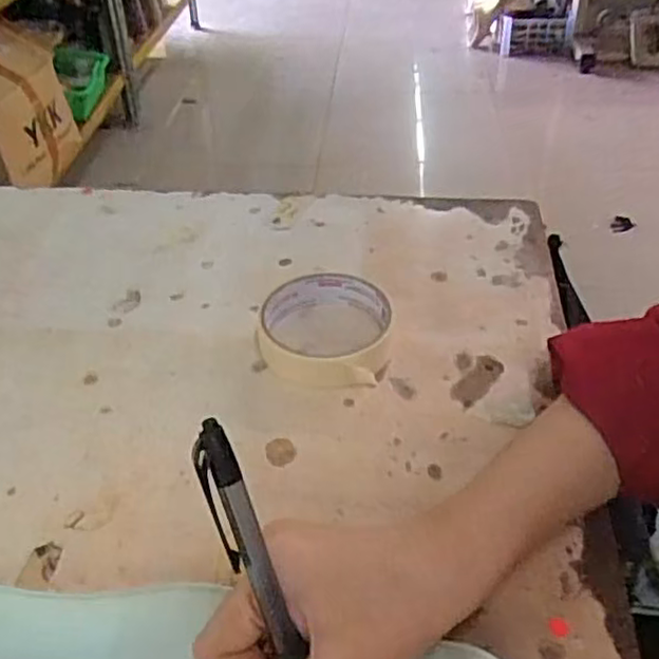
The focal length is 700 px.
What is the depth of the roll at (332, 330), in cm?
44.8
